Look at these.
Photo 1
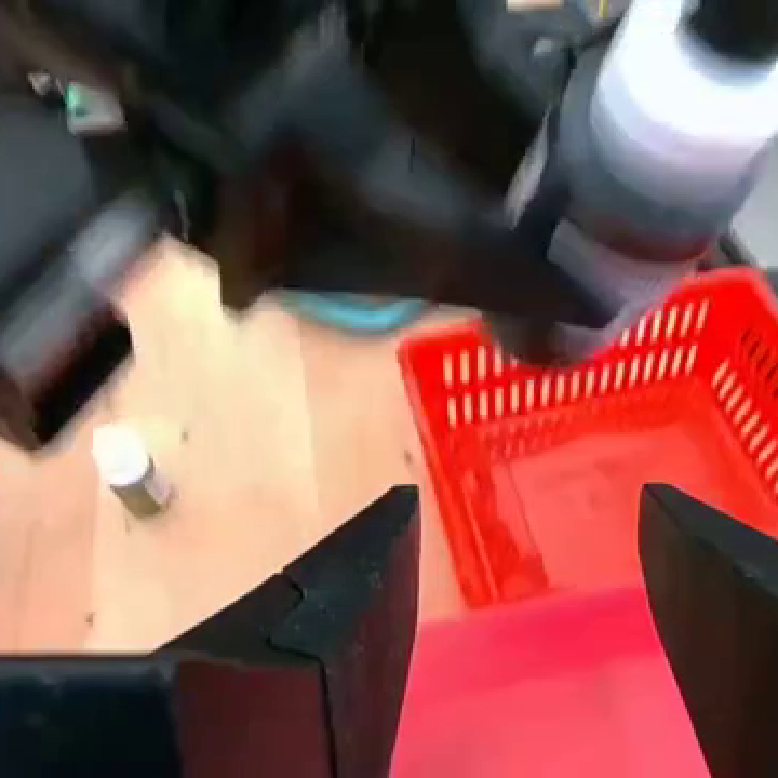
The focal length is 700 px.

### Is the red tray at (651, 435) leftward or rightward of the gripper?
right

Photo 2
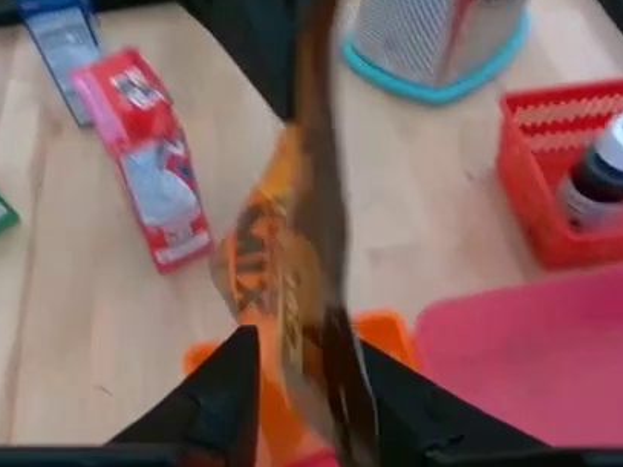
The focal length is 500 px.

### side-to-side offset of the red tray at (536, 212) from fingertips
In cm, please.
right by 16.7 cm

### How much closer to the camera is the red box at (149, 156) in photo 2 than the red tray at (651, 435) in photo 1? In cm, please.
5.6 cm

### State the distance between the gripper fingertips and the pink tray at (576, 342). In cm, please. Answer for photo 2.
26.0 cm

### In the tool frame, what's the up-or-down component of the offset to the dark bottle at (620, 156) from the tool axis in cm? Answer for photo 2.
up by 1.7 cm

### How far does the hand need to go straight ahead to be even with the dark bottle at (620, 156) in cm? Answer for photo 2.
15.0 cm

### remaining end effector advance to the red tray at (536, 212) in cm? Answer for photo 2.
19.2 cm

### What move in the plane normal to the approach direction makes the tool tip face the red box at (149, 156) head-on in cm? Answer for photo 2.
left by 5.7 cm, then up by 1.6 cm

